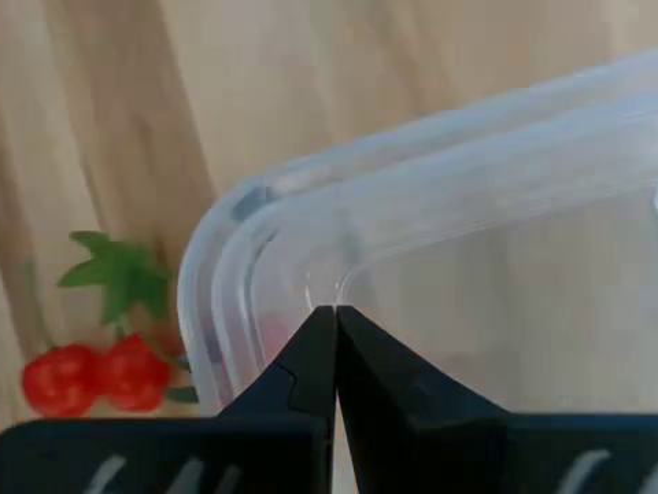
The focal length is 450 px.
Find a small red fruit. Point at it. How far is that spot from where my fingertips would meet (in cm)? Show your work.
Where the fingertips would meet: at (336, 326), depth ≈ 10.9 cm
Small red fruit: at (61, 383), depth ≈ 14.7 cm
Forward = object depth − fingertip depth = 14.7 − 10.9 = 3.8 cm
Right of the fingertips ≈ -8.7 cm
Down from the fingertips ≈ 2.6 cm
Distance = √(forward² + right² + down²) = √(3.8² + (-8.7)² + 2.6²) = 9.8 cm
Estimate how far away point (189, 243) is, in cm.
15.0
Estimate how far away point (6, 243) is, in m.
0.163
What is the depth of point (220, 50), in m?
0.149
